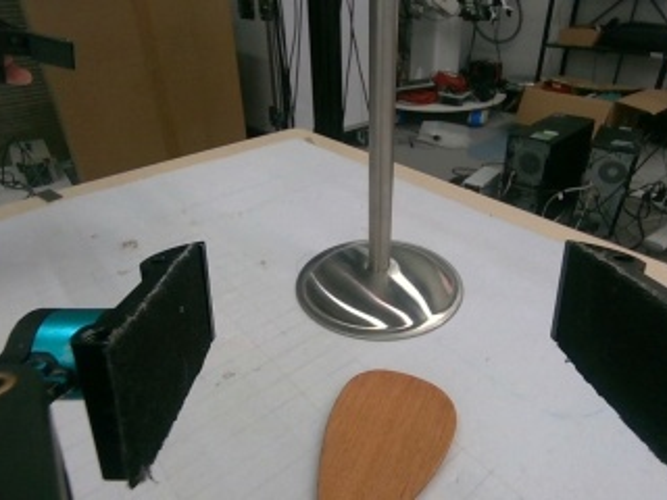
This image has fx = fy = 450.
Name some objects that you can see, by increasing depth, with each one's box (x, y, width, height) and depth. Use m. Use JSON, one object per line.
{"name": "brown wooden paddle", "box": [317, 371, 139, 129], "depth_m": 0.270}
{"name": "metal pole stand", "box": [296, 0, 167, 340], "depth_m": 0.395}
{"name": "black computer tower", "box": [577, 127, 65, 108], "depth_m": 1.568}
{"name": "black computer tower", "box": [498, 115, 96, 104], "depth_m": 1.620}
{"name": "large cardboard box", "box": [21, 0, 225, 181], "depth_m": 1.879}
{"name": "white desk", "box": [396, 94, 111, 21], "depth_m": 2.928}
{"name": "red object", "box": [431, 71, 38, 23], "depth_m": 2.987}
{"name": "red object", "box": [396, 90, 42, 14], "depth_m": 3.038}

